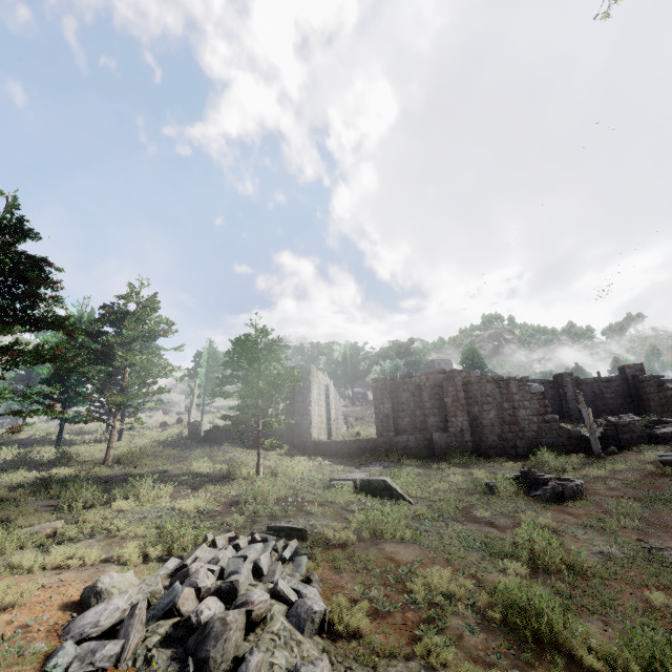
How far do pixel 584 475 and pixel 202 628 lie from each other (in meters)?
18.2

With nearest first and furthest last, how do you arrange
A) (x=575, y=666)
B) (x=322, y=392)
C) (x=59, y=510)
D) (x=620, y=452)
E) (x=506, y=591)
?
(x=575, y=666)
(x=506, y=591)
(x=59, y=510)
(x=620, y=452)
(x=322, y=392)

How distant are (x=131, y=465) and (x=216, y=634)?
17.9m

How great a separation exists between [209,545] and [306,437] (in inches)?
649

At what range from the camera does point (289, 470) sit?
55.9 ft

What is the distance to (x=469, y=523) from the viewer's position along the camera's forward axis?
38.3 feet

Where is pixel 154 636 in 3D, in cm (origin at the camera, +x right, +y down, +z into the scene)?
(-259, 431, 481)

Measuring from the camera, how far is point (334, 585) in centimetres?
707

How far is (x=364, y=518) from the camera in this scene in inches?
400

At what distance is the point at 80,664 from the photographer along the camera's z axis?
4.30 meters

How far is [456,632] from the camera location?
5809 millimetres

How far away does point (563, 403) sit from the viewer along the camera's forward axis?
28812 millimetres

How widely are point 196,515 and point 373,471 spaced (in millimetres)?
8632

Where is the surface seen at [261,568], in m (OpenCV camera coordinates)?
(-1.56, 4.89, 7.07)

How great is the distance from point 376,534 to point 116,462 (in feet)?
57.7

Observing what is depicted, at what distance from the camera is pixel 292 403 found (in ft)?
86.4

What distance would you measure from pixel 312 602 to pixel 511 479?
12412 millimetres

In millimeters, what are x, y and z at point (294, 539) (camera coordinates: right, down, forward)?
(-1144, 5603, 9266)

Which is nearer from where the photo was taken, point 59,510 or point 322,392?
point 59,510

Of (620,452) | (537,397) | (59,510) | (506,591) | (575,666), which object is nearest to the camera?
(575,666)

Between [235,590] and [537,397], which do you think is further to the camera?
[537,397]

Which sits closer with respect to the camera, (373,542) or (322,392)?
(373,542)

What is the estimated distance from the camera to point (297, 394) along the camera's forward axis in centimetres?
2612
